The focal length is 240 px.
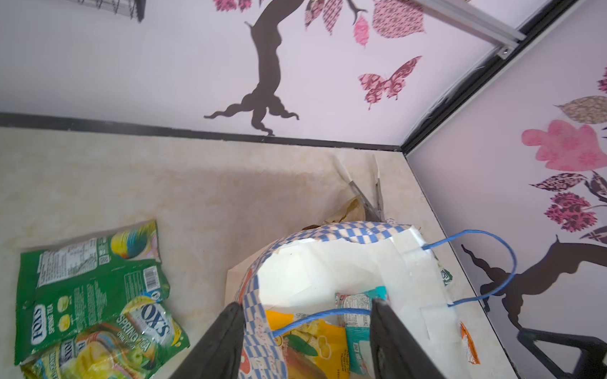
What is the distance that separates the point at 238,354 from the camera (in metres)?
0.091

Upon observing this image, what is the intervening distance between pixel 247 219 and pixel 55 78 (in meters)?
0.421

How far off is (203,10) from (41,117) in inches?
15.01

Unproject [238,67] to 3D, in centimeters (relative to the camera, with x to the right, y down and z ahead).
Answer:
(-14.0, -24.9, 51.2)

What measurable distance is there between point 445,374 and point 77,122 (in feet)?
2.473

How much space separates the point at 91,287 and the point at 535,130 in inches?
38.66

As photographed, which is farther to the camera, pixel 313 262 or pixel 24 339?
pixel 313 262

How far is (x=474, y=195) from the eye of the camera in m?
0.745

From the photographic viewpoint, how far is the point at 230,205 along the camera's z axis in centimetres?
52.8

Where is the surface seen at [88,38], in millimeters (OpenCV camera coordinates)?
(-361, -237, 393)

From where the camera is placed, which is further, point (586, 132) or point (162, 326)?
point (586, 132)

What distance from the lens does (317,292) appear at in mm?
505

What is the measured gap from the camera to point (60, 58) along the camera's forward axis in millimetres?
405

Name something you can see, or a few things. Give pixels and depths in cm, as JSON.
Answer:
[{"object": "flat green packet", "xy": [87, 283], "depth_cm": 35.7}, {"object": "crumpled green-yellow packet", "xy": [106, 353], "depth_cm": 33.0}]

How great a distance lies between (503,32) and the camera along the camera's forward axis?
1.872 ft

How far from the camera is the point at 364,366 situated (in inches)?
16.03

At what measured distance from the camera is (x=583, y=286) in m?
0.551

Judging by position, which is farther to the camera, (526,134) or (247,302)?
(526,134)
